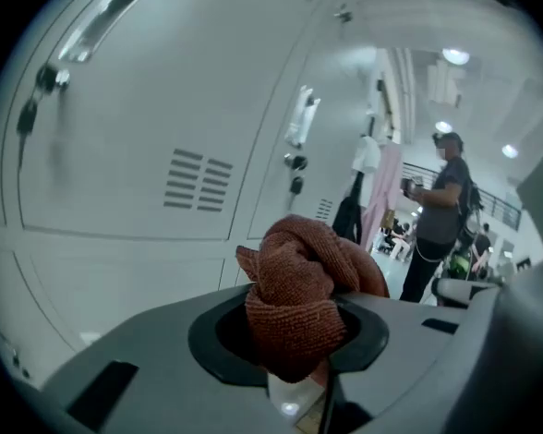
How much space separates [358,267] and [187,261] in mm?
182

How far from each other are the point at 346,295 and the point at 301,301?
30 millimetres

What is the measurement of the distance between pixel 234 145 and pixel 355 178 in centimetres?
92.1

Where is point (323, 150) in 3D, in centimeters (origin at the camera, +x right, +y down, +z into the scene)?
(10.0, -12.9, 24.4)

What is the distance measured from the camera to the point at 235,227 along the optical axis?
186 millimetres

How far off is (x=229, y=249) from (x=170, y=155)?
137 millimetres

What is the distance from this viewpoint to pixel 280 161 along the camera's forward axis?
191 millimetres

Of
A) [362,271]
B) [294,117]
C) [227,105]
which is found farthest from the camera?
[294,117]

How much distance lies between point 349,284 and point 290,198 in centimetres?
17.8

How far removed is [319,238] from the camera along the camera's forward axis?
77 mm

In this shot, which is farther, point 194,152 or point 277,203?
point 277,203

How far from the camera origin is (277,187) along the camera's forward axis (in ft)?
0.68

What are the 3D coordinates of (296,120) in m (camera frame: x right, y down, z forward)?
(0.036, -0.145, 0.181)

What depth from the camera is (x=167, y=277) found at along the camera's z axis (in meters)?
0.15

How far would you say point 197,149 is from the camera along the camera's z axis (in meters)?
0.12

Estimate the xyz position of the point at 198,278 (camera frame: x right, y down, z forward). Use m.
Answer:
(-0.103, 0.085, 0.175)

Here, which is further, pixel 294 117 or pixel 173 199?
pixel 294 117

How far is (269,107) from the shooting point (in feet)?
0.49

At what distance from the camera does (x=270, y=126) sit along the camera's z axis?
16.0 cm

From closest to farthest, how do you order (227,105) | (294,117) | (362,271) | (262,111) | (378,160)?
1. (362,271)
2. (227,105)
3. (262,111)
4. (294,117)
5. (378,160)

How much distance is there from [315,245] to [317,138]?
0.22 m

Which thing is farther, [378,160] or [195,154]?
[378,160]

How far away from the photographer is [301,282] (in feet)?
0.21
